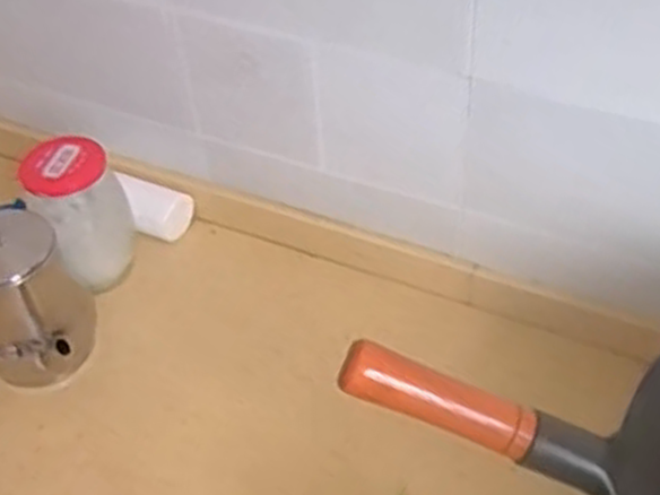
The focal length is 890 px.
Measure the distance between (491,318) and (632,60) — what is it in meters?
0.33

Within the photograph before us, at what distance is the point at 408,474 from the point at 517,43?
0.39 meters

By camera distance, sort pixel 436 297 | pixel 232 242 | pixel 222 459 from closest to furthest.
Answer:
1. pixel 222 459
2. pixel 436 297
3. pixel 232 242

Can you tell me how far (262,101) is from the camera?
0.92m

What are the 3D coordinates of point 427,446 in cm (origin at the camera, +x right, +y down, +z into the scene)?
(9.2, 18.8, 83.9)

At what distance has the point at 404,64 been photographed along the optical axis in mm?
796

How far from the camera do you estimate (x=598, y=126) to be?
758mm

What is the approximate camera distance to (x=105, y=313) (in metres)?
0.97

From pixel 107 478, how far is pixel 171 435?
7.2cm

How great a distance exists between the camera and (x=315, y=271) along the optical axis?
1021 millimetres

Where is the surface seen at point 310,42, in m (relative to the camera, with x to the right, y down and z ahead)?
(-0.018, -0.191, 0.832)

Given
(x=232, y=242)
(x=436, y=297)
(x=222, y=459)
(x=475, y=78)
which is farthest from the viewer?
(x=232, y=242)

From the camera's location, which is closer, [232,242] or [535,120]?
[535,120]

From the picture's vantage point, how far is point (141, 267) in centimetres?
102.9

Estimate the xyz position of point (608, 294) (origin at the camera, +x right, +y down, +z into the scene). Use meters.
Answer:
(0.269, 0.045, 0.859)

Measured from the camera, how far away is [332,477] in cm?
82.1

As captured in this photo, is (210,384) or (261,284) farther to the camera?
(261,284)

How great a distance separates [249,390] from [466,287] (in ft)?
0.82

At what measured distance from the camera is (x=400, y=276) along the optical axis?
98.6 centimetres

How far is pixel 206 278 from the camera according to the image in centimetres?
103.1

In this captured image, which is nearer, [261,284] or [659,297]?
[659,297]

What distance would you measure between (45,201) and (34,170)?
0.142 ft

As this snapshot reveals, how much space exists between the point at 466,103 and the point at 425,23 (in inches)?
3.26
